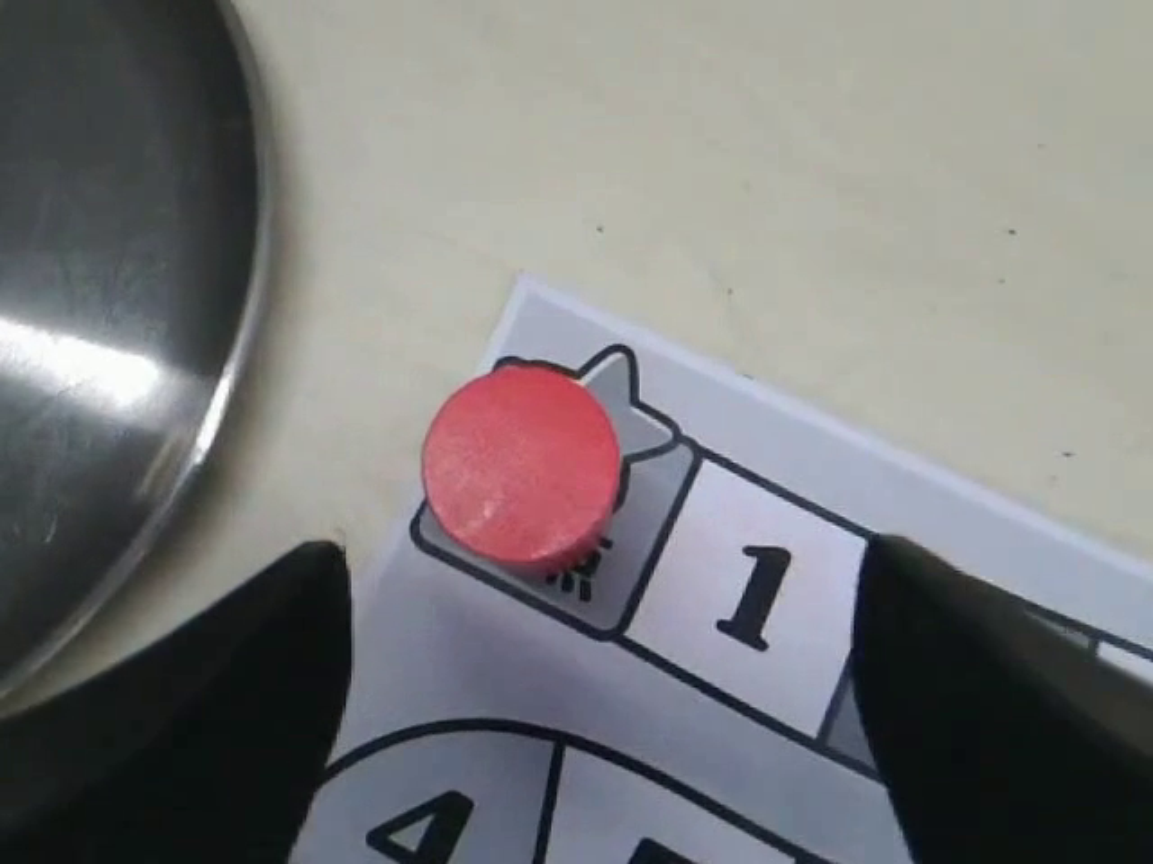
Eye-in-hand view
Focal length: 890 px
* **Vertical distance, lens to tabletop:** 0.203 m.
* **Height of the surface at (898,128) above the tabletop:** 0.000 m.
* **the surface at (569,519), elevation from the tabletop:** 0.055 m.
